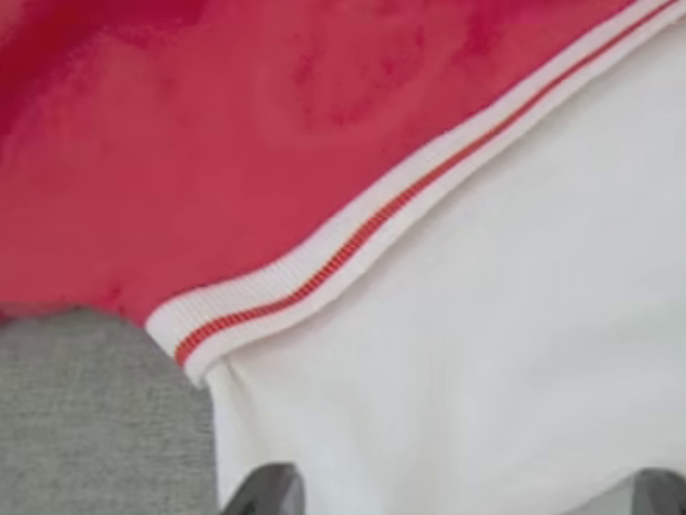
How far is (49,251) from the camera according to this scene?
204 millimetres

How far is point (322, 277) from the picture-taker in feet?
0.499

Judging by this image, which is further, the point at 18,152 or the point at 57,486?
the point at 18,152

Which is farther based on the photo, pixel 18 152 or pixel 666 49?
pixel 18 152

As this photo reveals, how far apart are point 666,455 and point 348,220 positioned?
2.80 inches

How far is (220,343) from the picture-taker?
15.1 centimetres

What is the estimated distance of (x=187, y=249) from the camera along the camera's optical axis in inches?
7.16

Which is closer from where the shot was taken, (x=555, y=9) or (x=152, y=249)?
(x=555, y=9)

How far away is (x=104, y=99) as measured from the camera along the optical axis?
0.218 metres

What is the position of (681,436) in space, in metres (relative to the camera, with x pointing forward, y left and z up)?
(0.114, -0.047, -0.025)

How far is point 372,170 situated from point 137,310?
2.21 inches

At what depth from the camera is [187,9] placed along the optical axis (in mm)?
218

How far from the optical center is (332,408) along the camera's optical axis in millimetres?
141

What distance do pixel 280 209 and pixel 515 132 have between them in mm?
50

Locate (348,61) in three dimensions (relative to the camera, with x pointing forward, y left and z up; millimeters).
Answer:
(185, -1, 40)

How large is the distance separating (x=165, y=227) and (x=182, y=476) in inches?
2.15

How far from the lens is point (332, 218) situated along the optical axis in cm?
16.3
